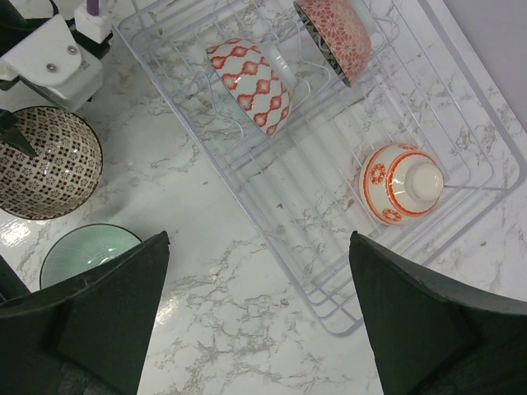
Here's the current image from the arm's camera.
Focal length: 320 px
Prompt: Does a forward translation of 220mm carry the gripper's fingertips past the point level with the rack at (417, 96)?
Response: Nope.

Prompt: To reach the rack at (417, 96), does the pale mint-green bowl at (88, 246) need to go left or right, judging by the image?
Response: right

Prompt: Taking the red-and-white patterned bowl at (401, 178) as the reference point, is the pale mint-green bowl at (88, 246) to the right or to the left in the picture?
Response: left

Prompt: What vertical direction in the picture is the rack at (417, 96) from the pale mint-green bowl at (88, 246), up or down?
Response: up

